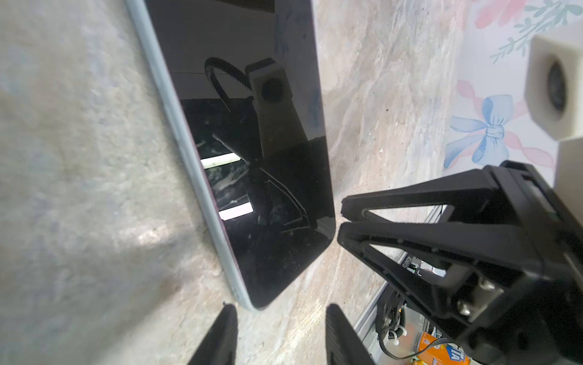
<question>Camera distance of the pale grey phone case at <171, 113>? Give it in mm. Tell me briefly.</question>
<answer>Roughly 84 millimeters from the viewpoint.</answer>
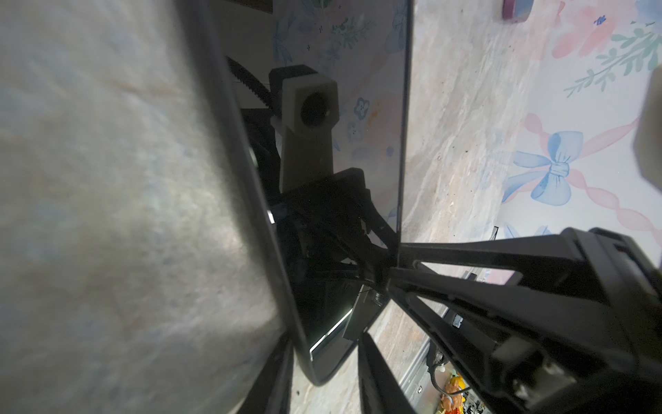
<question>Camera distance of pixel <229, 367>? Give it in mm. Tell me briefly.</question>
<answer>Roughly 78 millimeters from the viewpoint.</answer>
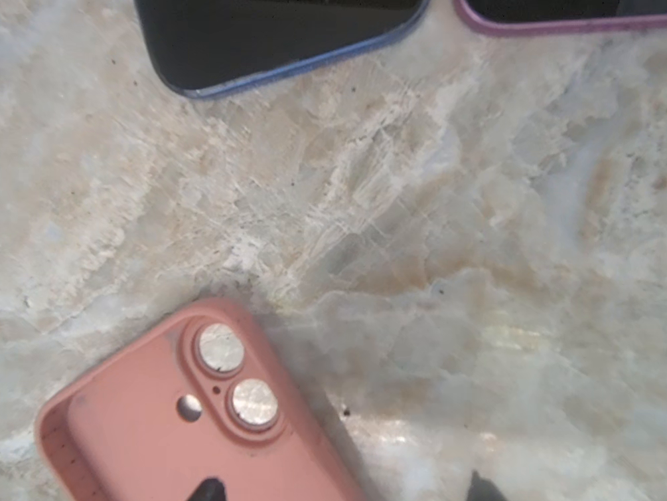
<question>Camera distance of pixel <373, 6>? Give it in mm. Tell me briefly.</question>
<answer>Roughly 103 millimeters from the viewpoint.</answer>
